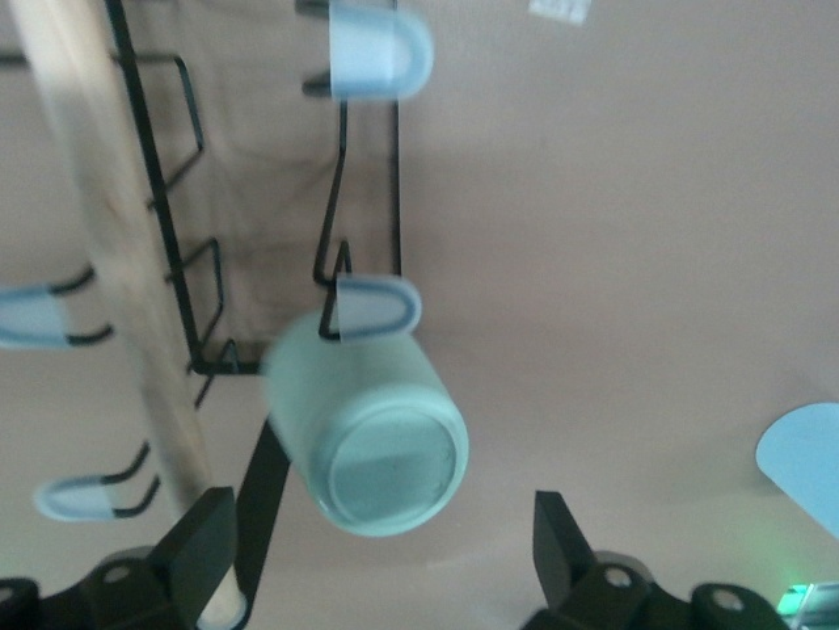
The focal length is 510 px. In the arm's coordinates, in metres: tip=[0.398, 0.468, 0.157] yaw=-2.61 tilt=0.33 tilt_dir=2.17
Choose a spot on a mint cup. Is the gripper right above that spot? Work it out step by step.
Mint cup: pixel (369, 440)
Where the gripper would land: (391, 425)
Error right in the image ~ -0.009 m
Error up in the image ~ -0.005 m
Image right, in the arm's axes = (cos(yaw), sin(yaw)) = (cos(-2.61), sin(-2.61)) = (-0.862, -0.507)
Image up, in the arm's axes = (-sin(yaw), cos(yaw)) = (0.507, -0.862)
Move = error right * image right + error up * image up = -0.009 * (-0.862, -0.507) + (-0.005) * (0.507, -0.862) = (0.005, 0.009) m
Goal = tip + move = (0.398, 0.468) + (0.005, 0.009) = (0.403, 0.477) m
Length of the move = sqrt(0.005**2 + 0.009**2) = 0.010 m
Lined up (within 0.02 m)? 0.010 < 0.02, so yes
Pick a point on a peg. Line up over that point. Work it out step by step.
Peg: pixel (374, 306)
Where the gripper would land: (391, 425)
Error right in the image ~ -0.002 m
Error up in the image ~ 0.063 m
Image right, in the arm's axes = (cos(yaw), sin(yaw)) = (cos(-2.61), sin(-2.61)) = (-0.862, -0.507)
Image up, in the arm's axes = (-sin(yaw), cos(yaw)) = (0.507, -0.862)
Move = error right * image right + error up * image up = -0.002 * (-0.862, -0.507) + 0.063 * (0.507, -0.862) = (0.034, -0.053) m
Goal = tip + move = (0.398, 0.468) + (0.034, -0.053) = (0.432, 0.415) m
Length of the move = sqrt(0.034**2 + (-0.053)**2) = 0.063 m
Lined up to begin with (within 0.02 m)? 0.063 >= 0.02, so no
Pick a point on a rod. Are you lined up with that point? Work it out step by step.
Rod: pixel (119, 290)
Where the gripper would land: (391, 425)
Error right in the image ~ -0.058 m
Error up in the image ~ 0.081 m
Image right, in the arm's axes = (cos(yaw), sin(yaw)) = (cos(-2.61), sin(-2.61)) = (-0.862, -0.507)
Image up, in the arm's axes = (-sin(yaw), cos(yaw)) = (0.507, -0.862)
Move = error right * image right + error up * image up = -0.058 * (-0.862, -0.507) + 0.081 * (0.507, -0.862) = (0.091, -0.040) m
Goal = tip + move = (0.398, 0.468) + (0.091, -0.040) = (0.489, 0.428) m
Length of the move = sqrt(0.091**2 + (-0.040)**2) = 0.099 m
Lined up (within 0.02 m)? 0.099 >= 0.02, so no
